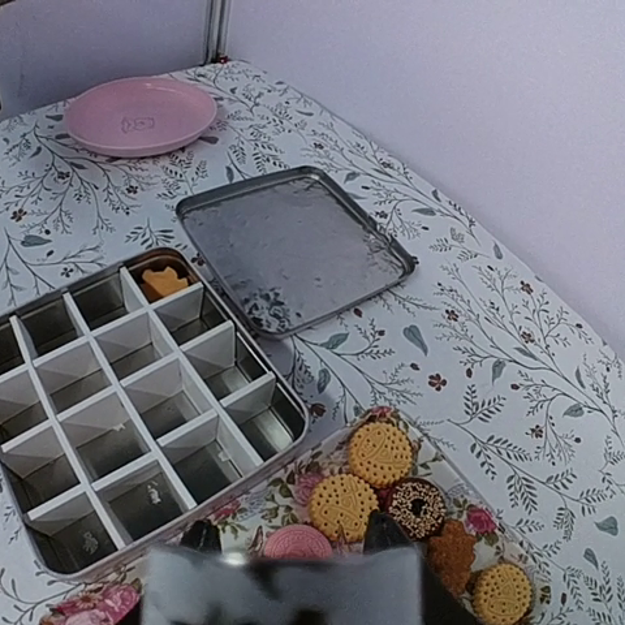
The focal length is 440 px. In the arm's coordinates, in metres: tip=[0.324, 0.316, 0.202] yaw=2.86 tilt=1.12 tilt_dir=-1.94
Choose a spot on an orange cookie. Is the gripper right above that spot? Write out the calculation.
Orange cookie: at (343, 501)
Going straight down, the gripper lands at: (243, 584)
Offset right in the picture ≈ 0.063 m
Offset up in the picture ≈ 0.055 m
Picture right, in the arm's axes = (cos(yaw), sin(yaw)) = (cos(2.86), sin(2.86)) = (-0.961, 0.278)
Picture up, in the arm's axes = (-sin(yaw), cos(yaw)) = (-0.278, -0.961)
Move = offset right · picture right + offset up · picture up = 0.063 · (-0.961, 0.278) + 0.055 · (-0.278, -0.961) = (-0.076, -0.035) m
New position = tip + move = (0.324, 0.316) + (-0.076, -0.035) = (0.248, 0.281) m
Length of the move = √((-0.076)² + (-0.035)²) = 0.084 m
Lined up (within 0.02 m)? 0.084 ≥ 0.02, so no
